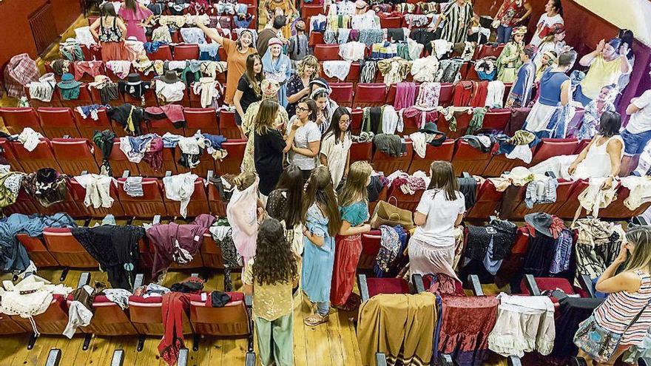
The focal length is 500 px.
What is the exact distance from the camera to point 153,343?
4449 millimetres

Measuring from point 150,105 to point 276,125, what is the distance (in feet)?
10.1

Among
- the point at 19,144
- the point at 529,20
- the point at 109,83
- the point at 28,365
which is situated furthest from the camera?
the point at 529,20

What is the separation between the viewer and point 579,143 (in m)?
6.09

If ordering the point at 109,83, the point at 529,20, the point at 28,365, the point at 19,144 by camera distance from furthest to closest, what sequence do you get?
the point at 529,20 → the point at 109,83 → the point at 19,144 → the point at 28,365

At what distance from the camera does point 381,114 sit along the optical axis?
646 cm

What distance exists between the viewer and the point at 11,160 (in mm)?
5910

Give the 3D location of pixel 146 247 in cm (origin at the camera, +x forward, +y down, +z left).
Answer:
(463, 60, 166)

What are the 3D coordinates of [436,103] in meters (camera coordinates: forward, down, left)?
(7.43, -1.19, -1.65)

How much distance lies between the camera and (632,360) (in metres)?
4.04

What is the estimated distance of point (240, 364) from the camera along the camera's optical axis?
14.2 feet

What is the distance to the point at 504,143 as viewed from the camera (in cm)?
617

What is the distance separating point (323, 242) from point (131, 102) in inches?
179

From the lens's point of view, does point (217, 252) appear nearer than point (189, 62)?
Yes

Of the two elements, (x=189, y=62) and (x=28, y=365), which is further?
(x=189, y=62)

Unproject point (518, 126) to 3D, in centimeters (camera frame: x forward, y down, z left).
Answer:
(677, -76, -262)

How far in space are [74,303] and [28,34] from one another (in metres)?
6.86

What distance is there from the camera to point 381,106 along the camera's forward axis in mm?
7418

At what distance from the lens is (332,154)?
5.08 metres

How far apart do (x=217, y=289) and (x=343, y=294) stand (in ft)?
4.27

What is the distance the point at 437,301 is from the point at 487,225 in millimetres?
1706

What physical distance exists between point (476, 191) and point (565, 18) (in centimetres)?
583

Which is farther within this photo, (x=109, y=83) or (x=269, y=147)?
(x=109, y=83)
